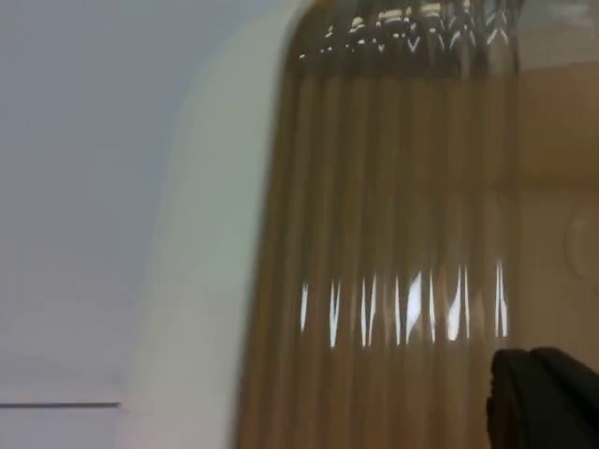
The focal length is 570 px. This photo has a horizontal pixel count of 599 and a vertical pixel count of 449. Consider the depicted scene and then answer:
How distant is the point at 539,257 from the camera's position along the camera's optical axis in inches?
13.83

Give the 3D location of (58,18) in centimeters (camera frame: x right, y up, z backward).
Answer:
(-16.4, 14.5, -38.7)

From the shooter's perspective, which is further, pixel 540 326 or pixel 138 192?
pixel 138 192

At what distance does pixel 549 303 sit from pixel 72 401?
32.9 centimetres

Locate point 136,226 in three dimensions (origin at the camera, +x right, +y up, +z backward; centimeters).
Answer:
(-13.0, 0.6, -44.7)

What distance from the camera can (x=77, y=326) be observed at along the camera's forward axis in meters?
0.412

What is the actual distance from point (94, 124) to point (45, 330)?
0.148 metres

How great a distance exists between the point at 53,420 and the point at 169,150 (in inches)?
8.61

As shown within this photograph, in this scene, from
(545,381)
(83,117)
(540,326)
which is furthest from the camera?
(83,117)

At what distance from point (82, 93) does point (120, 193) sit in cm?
7.5

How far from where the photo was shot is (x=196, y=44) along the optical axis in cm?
48.5

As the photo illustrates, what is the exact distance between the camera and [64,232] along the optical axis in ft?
1.311

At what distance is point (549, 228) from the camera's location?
35.0 centimetres

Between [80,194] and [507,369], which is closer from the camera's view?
[507,369]

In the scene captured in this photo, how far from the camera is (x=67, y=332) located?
40.7cm

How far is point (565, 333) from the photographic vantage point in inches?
13.21

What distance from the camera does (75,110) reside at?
40.1 centimetres

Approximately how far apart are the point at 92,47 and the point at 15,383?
0.235m

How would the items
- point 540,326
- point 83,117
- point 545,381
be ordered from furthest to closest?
point 83,117
point 540,326
point 545,381

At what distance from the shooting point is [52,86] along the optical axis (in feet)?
1.270

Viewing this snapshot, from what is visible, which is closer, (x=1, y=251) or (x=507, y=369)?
(x=507, y=369)

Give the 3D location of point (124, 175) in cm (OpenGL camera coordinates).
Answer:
(-13.5, 4.5, -43.6)
